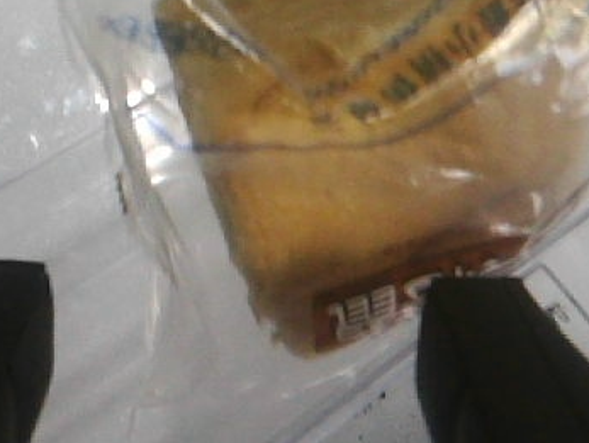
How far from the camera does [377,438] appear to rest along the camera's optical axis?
0.295 m

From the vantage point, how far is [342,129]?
14.5cm

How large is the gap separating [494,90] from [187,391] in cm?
17.6

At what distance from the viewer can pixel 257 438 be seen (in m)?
0.290

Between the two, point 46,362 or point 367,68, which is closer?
point 46,362

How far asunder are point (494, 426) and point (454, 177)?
73 mm

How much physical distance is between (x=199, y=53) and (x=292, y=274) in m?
0.043

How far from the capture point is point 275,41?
14.6 centimetres

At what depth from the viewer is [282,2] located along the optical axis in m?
0.154

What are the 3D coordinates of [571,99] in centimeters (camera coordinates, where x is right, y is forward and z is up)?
(5.4, 16.6, 2.4)

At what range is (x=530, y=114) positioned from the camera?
157mm

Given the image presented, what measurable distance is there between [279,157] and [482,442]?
7.0cm

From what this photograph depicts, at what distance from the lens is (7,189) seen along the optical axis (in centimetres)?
30.6

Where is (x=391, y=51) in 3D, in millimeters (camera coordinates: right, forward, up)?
(17, 148, 30)

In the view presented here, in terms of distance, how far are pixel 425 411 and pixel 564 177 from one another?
0.222 feet

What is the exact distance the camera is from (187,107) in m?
0.151

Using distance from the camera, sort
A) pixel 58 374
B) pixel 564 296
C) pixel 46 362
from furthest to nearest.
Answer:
1. pixel 564 296
2. pixel 58 374
3. pixel 46 362

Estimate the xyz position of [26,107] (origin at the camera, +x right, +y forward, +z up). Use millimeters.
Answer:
(-105, 318, 44)

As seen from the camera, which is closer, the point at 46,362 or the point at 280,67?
the point at 46,362

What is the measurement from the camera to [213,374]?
0.966 ft

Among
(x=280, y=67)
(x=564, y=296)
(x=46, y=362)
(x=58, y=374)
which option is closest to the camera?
(x=46, y=362)

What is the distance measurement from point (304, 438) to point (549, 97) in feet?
0.553

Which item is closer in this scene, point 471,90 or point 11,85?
point 471,90
